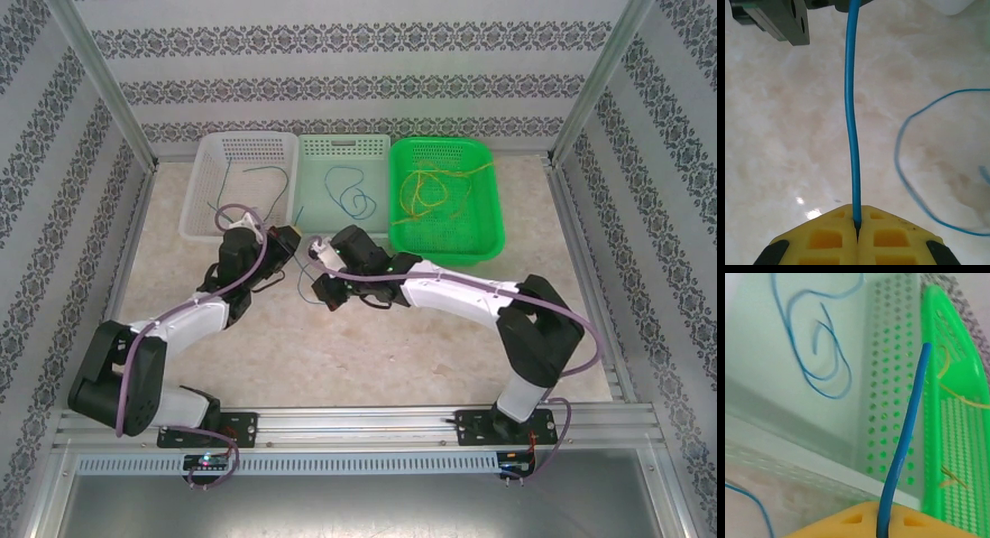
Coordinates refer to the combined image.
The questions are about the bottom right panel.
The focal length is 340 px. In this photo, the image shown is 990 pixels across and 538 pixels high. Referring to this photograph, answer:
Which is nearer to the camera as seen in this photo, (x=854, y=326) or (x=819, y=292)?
(x=819, y=292)

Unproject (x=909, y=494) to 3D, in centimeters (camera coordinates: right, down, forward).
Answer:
(4.9, 8.2, 31.1)

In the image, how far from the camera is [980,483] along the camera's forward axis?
1.699 ft

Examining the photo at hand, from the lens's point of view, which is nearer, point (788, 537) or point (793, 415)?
point (788, 537)

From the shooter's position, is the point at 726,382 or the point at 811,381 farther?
the point at 811,381

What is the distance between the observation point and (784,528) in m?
0.273

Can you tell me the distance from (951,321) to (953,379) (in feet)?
0.423

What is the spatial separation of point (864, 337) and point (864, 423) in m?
0.123

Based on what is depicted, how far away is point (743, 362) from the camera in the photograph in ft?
0.883

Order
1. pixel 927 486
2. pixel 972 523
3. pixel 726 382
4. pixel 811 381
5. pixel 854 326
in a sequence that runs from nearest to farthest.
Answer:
pixel 726 382, pixel 927 486, pixel 811 381, pixel 854 326, pixel 972 523

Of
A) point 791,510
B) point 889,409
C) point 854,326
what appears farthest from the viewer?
point 854,326

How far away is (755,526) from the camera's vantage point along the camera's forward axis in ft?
0.824

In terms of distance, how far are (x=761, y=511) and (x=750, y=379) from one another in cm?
10.2

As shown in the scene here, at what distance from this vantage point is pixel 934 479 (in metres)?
0.302

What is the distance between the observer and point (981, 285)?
54.2 centimetres

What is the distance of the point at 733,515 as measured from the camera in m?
0.239

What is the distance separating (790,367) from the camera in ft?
1.030

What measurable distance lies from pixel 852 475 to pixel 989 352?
589mm

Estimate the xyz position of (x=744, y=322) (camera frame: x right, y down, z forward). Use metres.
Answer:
(-0.091, -0.068, 0.278)

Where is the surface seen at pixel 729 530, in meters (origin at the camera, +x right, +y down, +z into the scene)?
(-0.086, 0.084, 0.234)

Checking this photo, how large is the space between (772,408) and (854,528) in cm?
22.1

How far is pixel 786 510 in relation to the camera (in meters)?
0.278

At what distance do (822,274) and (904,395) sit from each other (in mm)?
169
